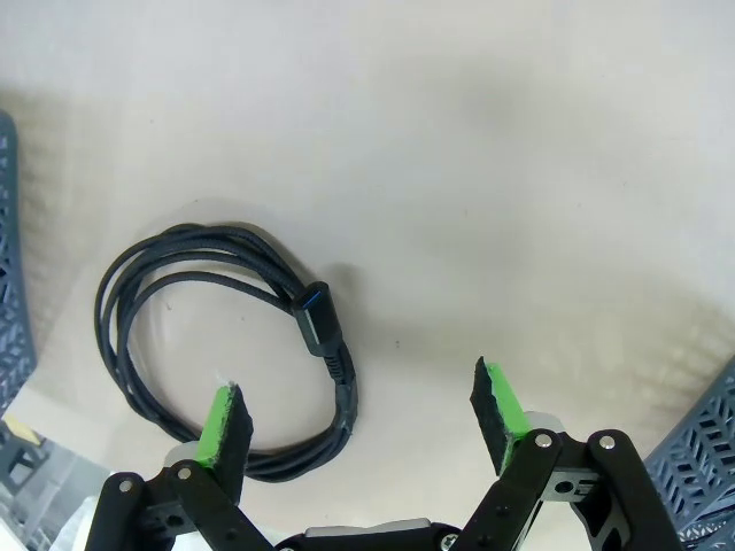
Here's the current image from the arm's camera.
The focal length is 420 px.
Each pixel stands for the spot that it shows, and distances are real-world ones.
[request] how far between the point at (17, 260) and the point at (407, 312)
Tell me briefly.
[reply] Around 247mm.
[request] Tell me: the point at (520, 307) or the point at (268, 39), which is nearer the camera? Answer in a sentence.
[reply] It's the point at (268, 39).
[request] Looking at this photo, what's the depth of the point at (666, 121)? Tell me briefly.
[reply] Somewhere near 149mm.
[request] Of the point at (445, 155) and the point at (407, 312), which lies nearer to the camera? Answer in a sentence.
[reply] The nearer one is the point at (445, 155).
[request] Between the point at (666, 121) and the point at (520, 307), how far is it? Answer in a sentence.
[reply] It comes to 119mm.
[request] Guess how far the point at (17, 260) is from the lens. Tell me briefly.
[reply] Depth: 200mm.
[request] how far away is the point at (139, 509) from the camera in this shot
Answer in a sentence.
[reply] I'd estimate 80mm.
